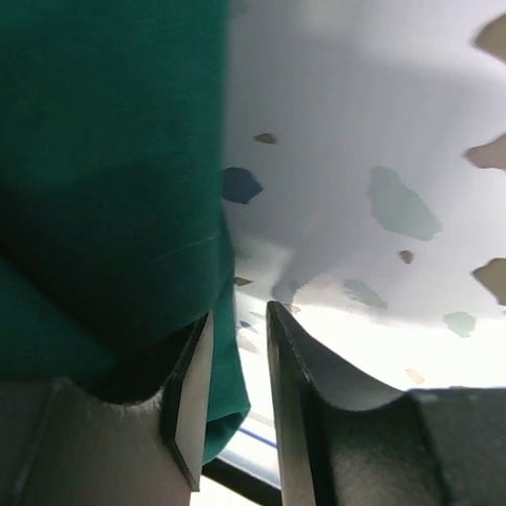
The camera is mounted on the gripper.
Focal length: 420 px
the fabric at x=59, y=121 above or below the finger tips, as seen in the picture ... above
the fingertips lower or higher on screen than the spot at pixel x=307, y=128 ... lower
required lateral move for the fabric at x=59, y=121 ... left
